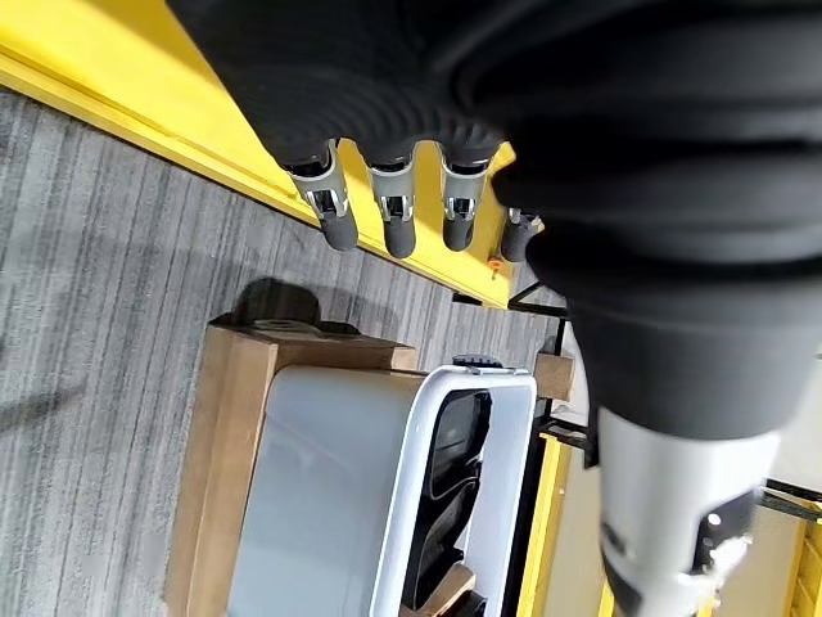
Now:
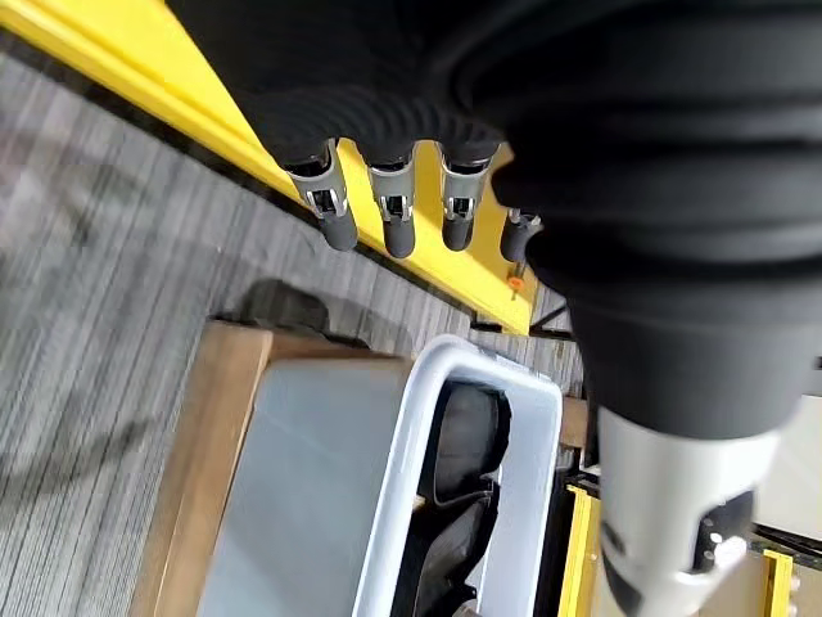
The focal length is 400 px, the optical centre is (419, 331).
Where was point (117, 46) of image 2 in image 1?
[118, 103]
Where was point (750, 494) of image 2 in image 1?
on the gripper
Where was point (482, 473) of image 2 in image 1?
[468, 458]
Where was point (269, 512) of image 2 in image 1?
[287, 504]
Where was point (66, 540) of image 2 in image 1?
[99, 531]
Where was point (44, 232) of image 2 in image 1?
[47, 260]
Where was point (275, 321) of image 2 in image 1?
[271, 319]
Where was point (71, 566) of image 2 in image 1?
[106, 552]
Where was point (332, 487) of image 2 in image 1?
[344, 488]
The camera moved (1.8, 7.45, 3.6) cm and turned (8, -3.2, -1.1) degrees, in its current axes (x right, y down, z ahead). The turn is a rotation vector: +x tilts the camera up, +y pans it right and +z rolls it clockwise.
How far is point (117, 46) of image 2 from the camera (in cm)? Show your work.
Match in image 1: (118, 103)
Lens distortion: small
Without the rotation = (118, 103) rotated by (-8, 3.2, 1.1) degrees = (173, 174)
Parallax in y = 174 − 46 = 128 px
Pixels from centre = 174 − 331 = -157 px
Depth = (focal length × move down − pixels from centre × move ahead) / parallax = (400 × 7.45 − (-157) × 3.6) / 128 = (2980 − (-565.2)) / 128 = 3545.2 / 128 = 27.7 cm
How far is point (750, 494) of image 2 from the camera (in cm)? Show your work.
Match in image 1: it moves with the camera, so can't triangulate
Depth ≈ 6.3 cm
